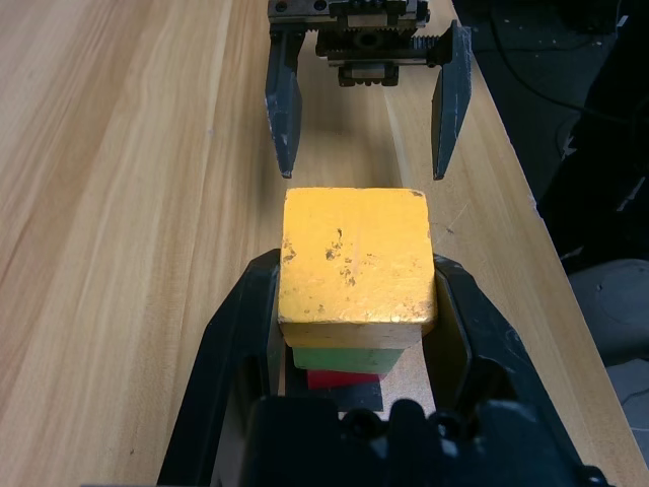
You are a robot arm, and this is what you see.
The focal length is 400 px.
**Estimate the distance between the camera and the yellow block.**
Approximately 0.103 m.

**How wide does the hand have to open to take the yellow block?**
Approximately 0.039 m.

